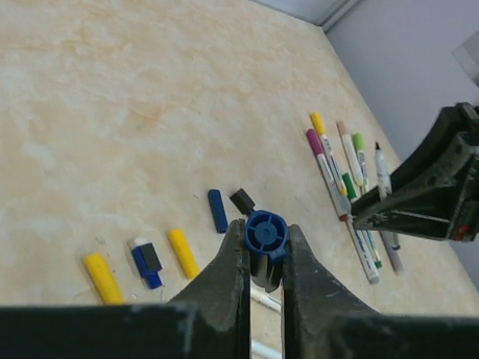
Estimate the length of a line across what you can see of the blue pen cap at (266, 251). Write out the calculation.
Real size: about 1.0 cm
Edges: (249, 251), (286, 251)
Apparent size = 286 - 249 = 37 px
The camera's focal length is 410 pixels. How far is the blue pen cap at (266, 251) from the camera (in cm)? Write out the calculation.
Depth = focal length * real size / apparent size = 410 * 1.0 / 37 = 11.1 cm
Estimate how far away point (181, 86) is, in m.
0.449
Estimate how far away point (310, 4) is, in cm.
84.4
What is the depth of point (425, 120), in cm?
80.8
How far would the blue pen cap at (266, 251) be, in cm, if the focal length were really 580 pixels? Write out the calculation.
Depth = focal length * real size / apparent size = 580 * 1.0 / 37 = 15.7 cm
